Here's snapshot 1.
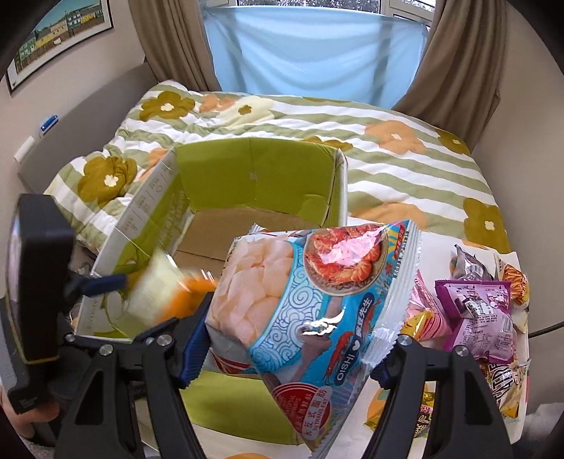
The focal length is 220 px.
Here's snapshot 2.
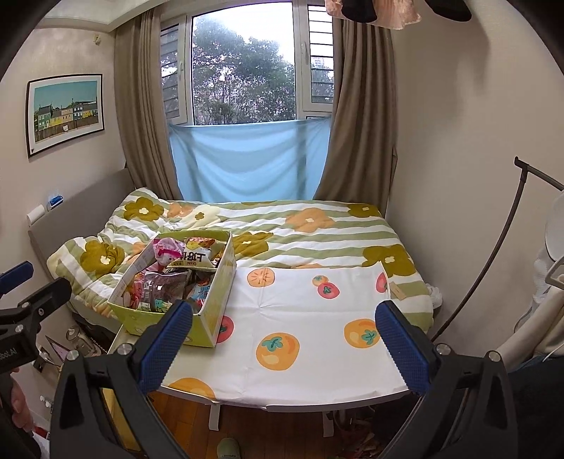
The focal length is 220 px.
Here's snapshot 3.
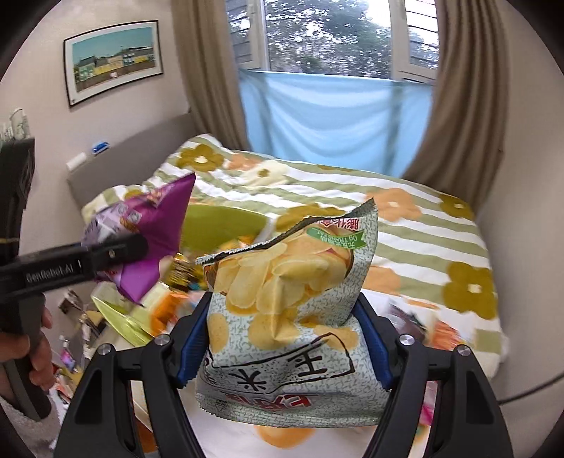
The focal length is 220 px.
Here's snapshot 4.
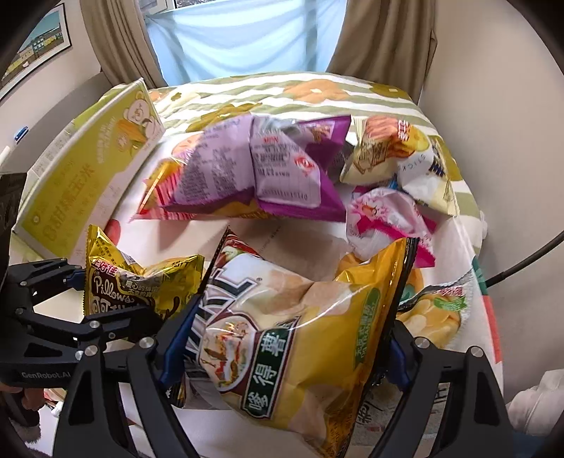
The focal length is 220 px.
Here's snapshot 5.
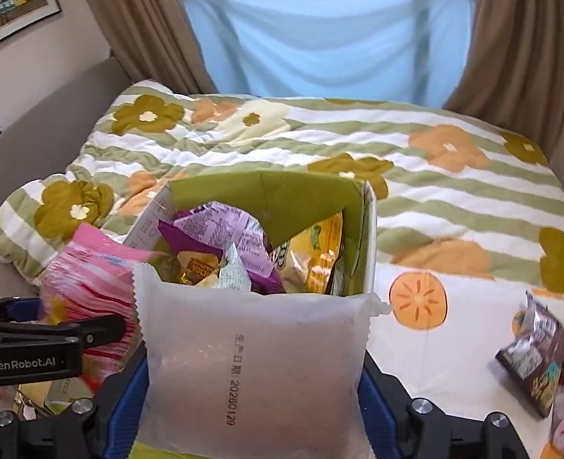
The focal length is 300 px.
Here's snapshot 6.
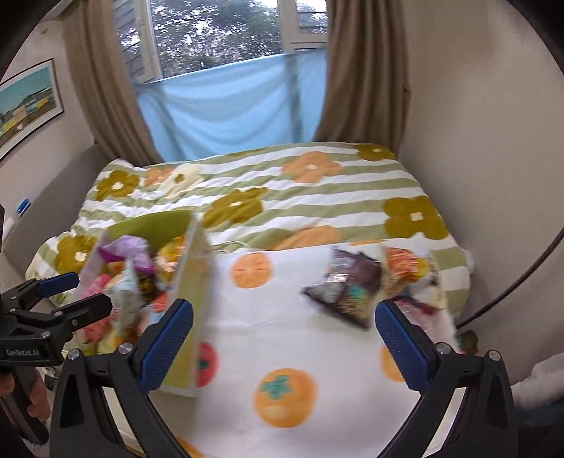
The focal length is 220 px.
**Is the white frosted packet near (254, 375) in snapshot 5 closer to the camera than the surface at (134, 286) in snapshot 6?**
Yes.

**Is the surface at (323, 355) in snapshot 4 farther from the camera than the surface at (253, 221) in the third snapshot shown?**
No.

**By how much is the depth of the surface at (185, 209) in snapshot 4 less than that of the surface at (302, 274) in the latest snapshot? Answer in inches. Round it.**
10

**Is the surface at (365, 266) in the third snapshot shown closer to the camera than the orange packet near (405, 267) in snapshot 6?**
Yes.

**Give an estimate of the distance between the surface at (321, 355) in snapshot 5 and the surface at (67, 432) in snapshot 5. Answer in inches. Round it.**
3

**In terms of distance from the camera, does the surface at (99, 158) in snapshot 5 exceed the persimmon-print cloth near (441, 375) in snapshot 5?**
Yes.

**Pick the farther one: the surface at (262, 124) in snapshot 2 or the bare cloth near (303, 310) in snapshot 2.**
surface at (262, 124) in snapshot 2

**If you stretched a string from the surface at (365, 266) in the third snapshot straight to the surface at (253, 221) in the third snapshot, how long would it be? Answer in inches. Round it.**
13

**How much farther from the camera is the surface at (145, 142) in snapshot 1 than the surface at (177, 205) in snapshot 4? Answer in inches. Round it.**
24

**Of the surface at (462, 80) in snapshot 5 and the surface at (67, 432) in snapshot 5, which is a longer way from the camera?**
surface at (462, 80) in snapshot 5

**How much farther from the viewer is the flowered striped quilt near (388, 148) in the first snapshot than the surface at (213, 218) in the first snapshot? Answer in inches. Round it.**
15

